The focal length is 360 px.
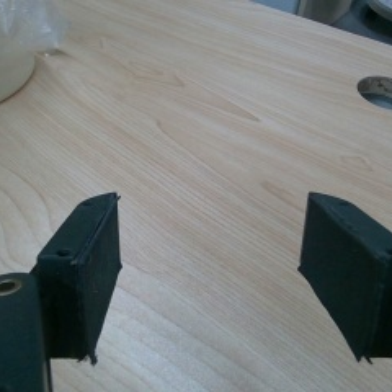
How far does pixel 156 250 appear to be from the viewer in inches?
7.48

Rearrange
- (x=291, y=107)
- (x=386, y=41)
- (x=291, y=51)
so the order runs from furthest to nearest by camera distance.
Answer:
(x=386, y=41), (x=291, y=51), (x=291, y=107)

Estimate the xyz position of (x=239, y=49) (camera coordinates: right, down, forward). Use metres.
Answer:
(0.040, -0.137, 0.333)

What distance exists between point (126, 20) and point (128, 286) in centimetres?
30.0

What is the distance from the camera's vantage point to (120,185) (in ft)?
0.719

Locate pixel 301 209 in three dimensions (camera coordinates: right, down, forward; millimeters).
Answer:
(62, 8, 212)

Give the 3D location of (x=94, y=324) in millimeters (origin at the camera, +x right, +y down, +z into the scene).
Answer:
(-23, 28, 78)

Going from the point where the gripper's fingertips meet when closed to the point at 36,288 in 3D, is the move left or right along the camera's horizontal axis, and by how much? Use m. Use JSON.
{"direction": "left", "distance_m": 0.035}

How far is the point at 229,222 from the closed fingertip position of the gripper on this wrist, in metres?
0.092

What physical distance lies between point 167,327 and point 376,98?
249 mm

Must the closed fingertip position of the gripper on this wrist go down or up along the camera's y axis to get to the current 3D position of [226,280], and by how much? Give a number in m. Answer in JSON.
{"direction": "down", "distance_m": 0.036}

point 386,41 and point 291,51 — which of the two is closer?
point 291,51

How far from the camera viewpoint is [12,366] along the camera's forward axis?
0.049m

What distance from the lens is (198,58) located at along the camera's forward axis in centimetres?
32.0

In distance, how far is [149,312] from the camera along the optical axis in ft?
0.551

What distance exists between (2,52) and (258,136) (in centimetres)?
18.6

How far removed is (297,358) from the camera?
0.158 m

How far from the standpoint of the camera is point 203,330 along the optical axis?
0.164 meters

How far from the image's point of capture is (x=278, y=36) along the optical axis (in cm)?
35.3

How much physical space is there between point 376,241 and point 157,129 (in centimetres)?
19.6

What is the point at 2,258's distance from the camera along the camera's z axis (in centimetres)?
18.3

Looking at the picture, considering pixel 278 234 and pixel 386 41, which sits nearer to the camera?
pixel 278 234

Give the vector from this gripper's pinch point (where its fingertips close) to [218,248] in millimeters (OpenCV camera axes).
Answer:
(7, 22, 79)

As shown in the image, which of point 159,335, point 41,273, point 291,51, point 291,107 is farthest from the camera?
point 291,51

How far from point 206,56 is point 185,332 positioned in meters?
0.249

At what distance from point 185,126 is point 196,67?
0.081 m

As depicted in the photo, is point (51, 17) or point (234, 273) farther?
point (51, 17)
